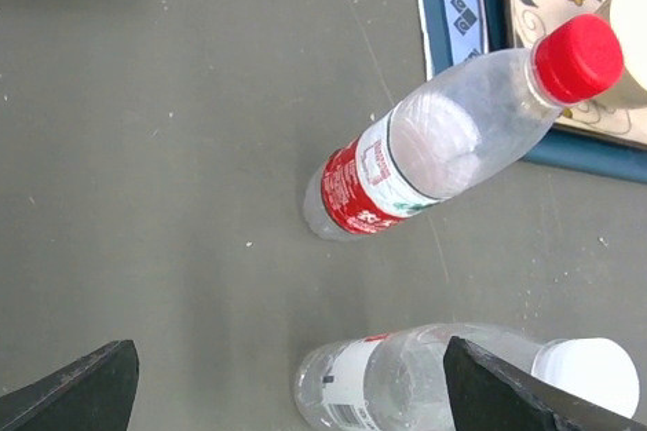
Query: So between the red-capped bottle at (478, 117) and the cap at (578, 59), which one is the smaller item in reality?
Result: the cap
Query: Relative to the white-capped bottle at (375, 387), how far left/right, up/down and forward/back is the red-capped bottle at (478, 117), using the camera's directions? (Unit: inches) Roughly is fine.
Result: right 2 in, up 5 in, back 1 in
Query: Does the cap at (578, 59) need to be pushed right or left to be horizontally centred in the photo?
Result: left
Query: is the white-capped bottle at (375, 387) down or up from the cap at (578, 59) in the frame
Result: down
